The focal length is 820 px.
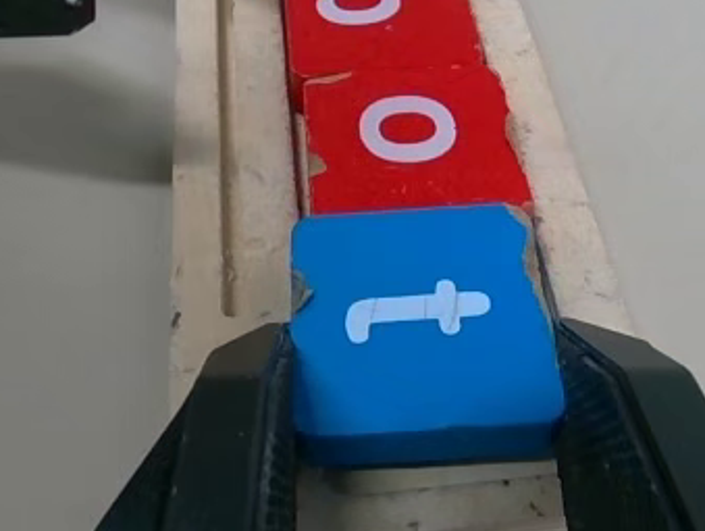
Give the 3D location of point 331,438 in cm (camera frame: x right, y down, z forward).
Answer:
(-0.2, 1.8, 8.4)

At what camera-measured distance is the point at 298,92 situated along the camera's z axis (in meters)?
0.125

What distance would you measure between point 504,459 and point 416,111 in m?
0.052

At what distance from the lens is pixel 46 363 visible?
108mm

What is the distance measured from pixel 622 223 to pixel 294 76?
53 millimetres

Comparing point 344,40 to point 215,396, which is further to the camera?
point 344,40

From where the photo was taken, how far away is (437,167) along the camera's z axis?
112 millimetres

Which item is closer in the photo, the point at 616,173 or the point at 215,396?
the point at 215,396

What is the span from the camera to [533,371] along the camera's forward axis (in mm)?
88

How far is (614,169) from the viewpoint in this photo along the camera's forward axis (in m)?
0.126

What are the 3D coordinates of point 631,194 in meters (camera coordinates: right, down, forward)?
(0.042, -0.011, 0.123)

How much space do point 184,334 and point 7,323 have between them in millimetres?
26

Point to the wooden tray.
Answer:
(204, 78)

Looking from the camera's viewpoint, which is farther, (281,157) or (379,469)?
(281,157)

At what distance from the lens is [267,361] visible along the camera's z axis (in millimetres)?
84

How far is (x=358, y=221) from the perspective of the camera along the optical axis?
3.99 inches

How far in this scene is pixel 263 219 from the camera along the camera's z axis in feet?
0.381

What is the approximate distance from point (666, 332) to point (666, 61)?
53 millimetres
